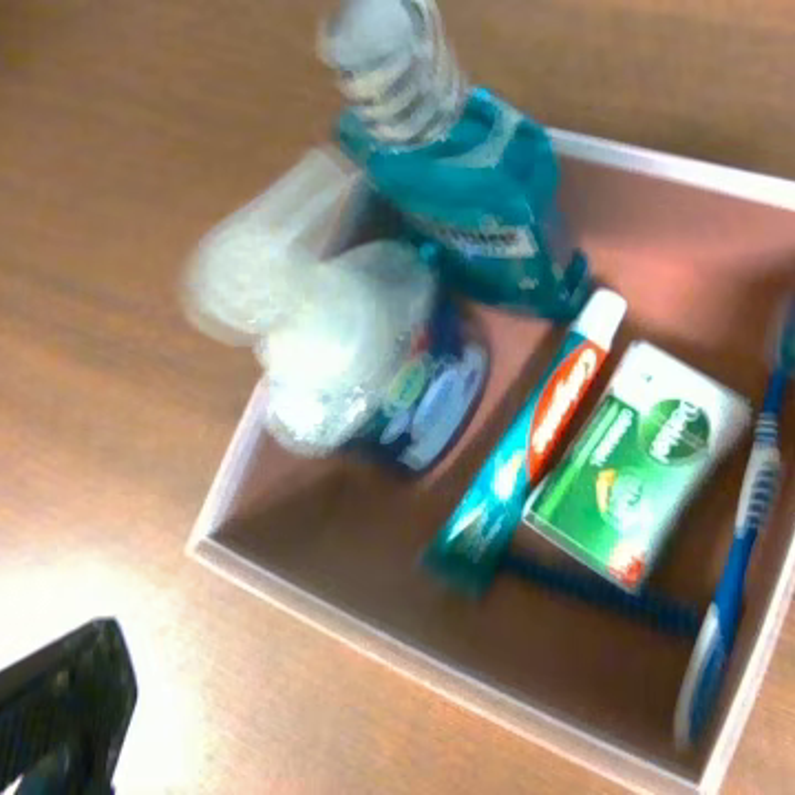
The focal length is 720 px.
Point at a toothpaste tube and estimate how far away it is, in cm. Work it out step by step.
Location: (469, 544)
Endpoints: (449, 584), (598, 291)
Size in pixels = √((598 − 449)² + (584 − 291)²) = 329 px
Real size ≈ 14.3 cm
Depth = focal length × real size / size in pixels = 720 × 14.3 / 329 = 31.3 cm
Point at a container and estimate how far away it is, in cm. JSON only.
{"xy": [709, 239], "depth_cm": 28.4}
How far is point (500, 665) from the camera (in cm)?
30.9
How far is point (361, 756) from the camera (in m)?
0.318
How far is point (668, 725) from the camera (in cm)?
28.0
